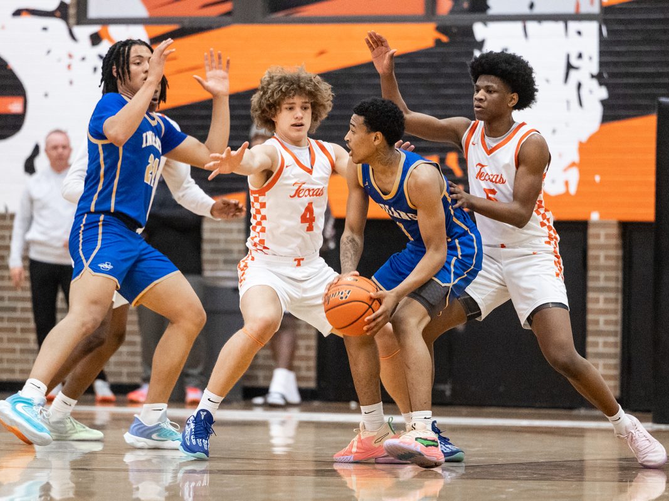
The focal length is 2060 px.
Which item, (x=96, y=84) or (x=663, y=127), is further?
(x=96, y=84)

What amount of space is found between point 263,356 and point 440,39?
11.6 feet

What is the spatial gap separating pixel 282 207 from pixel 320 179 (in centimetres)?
30

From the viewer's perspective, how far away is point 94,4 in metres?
21.0

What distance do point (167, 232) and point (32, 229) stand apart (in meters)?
1.22

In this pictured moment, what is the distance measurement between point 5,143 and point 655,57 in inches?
261

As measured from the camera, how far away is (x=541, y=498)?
823 centimetres

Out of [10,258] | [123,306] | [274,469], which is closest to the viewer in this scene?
[274,469]

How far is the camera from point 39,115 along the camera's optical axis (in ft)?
68.5

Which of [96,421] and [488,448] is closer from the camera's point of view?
[488,448]

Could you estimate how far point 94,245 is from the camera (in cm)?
1090

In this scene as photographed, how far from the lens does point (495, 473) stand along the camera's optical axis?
9.80 meters

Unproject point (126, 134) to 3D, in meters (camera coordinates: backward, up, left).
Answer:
(-10.79, 0.61, 1.09)

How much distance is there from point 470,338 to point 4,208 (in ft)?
16.5

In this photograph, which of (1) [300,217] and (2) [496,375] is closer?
(1) [300,217]

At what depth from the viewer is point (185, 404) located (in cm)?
1864

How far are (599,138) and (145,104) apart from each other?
30.0 feet

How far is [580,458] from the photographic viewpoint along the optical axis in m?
11.5

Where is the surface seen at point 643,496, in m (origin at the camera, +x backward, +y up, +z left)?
(-8.58, -1.02, -1.29)

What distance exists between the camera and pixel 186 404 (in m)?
18.5

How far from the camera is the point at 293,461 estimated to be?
416 inches

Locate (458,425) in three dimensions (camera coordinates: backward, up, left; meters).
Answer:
(-15.80, -1.34, -0.95)

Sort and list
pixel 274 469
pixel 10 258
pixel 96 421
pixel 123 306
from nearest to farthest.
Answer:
1. pixel 274 469
2. pixel 123 306
3. pixel 96 421
4. pixel 10 258
